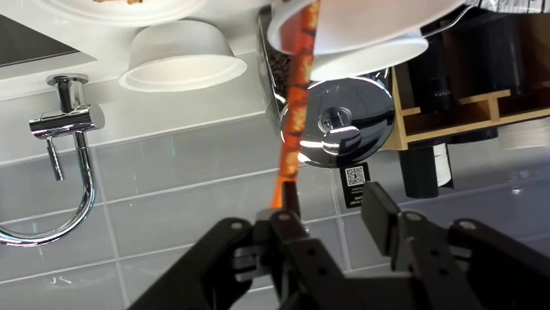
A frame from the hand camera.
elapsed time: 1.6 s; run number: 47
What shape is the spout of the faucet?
The spout is a thin tube bent into a smooth hook-like curve.
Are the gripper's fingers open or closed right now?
They look open.
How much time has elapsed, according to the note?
1.6 s
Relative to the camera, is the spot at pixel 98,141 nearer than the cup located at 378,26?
no
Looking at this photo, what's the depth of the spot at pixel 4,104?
20.2 in
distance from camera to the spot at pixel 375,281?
3.4 in
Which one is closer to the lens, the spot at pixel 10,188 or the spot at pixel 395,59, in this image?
the spot at pixel 395,59
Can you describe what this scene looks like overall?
This is an upside-down view of a kitchen counter with white bowl-like containers, a chrome faucet and a grey tiled wall. A black gripper reaches in near a long orange patterned strip, and dark bottles sit around a wooden rack on the right.
